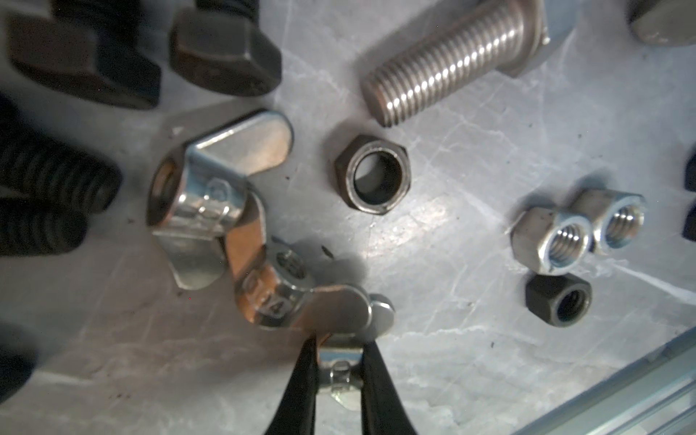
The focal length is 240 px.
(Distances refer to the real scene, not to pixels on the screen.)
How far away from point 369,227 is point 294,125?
4.1cm

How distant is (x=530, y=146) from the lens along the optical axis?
9.2 cm

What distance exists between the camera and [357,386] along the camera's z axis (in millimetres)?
68

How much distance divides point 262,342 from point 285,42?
0.308ft

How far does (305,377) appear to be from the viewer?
0.071 metres

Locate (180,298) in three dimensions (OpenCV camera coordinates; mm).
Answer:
(-53, 27, 81)

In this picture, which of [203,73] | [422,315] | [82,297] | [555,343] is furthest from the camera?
[555,343]

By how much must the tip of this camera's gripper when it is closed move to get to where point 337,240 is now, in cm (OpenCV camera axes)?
(0.0, -4.2, -0.7)

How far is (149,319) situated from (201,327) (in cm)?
1.6

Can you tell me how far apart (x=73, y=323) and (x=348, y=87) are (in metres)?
0.111

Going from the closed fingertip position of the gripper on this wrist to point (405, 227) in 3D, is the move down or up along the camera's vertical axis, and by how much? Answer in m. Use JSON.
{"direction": "up", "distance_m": 0.046}

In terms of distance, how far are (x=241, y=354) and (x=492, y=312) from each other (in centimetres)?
10.9

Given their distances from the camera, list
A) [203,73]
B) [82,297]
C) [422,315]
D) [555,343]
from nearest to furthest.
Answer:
[203,73]
[82,297]
[422,315]
[555,343]

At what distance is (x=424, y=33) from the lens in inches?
2.92

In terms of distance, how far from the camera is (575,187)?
4.00 inches

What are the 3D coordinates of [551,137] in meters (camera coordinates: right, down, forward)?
(0.081, -0.027, 0.093)

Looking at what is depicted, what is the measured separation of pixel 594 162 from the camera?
0.100 m

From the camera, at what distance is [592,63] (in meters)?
0.088

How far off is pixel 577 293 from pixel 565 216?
39 millimetres

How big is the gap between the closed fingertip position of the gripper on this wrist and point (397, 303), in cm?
3.0

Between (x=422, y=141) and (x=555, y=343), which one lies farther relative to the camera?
(x=555, y=343)

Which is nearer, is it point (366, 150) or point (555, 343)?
point (366, 150)

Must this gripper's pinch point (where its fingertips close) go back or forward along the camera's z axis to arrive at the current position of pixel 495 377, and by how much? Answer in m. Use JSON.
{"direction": "forward", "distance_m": 0.030}

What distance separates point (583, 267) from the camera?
0.115 m

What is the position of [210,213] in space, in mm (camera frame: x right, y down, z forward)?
(-32, 0, 60)

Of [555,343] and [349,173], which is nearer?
[349,173]

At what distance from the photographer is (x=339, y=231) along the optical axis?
8.6 centimetres
